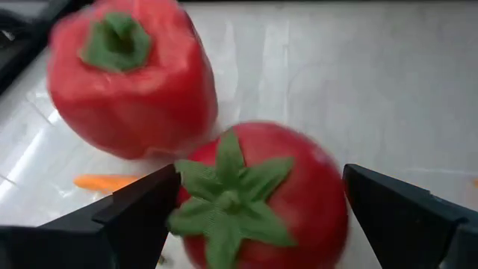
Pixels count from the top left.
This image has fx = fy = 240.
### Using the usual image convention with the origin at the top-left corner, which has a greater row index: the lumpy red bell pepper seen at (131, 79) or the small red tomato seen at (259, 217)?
The small red tomato.

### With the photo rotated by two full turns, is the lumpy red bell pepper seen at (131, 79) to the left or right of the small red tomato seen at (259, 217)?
Left.

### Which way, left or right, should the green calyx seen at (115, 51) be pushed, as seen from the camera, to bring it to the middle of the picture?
Right.

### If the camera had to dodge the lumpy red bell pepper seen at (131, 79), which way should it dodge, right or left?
Right.

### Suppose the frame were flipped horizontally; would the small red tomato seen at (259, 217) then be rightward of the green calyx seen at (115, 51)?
No.

